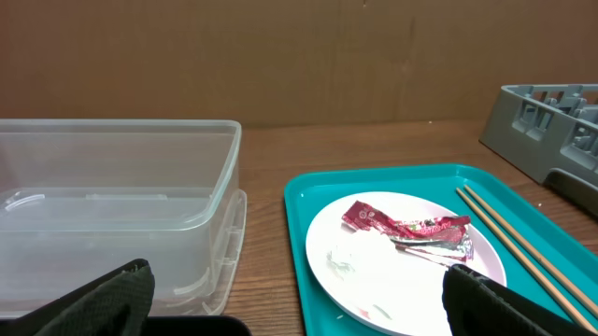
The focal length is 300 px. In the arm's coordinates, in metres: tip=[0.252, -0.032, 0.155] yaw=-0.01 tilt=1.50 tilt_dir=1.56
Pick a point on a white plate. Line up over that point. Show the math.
White plate: at (418, 314)
Where the gripper would land: below the image
Offset right in the image ≈ 0.105 m
Offset up in the image ≈ 0.094 m
Image right, in the arm's axes = (cos(yaw), sin(yaw)) = (cos(-0.01), sin(-0.01)) = (1.000, -0.010)
Image up, in the arm's axes = (-sin(yaw), cos(yaw)) = (0.010, 1.000)
Move = offset right × image right + offset up × image up = 0.105 × (1.000, -0.010) + 0.094 × (0.010, 1.000) = (0.106, 0.093) m
Target = tip + move = (0.252, -0.032) + (0.106, 0.093) = (0.358, 0.061) m
Distance to move = √(0.106² + 0.093²) = 0.141 m
Lined up before the move (within 0.02 m)? 0.141 ≥ 0.02, so no
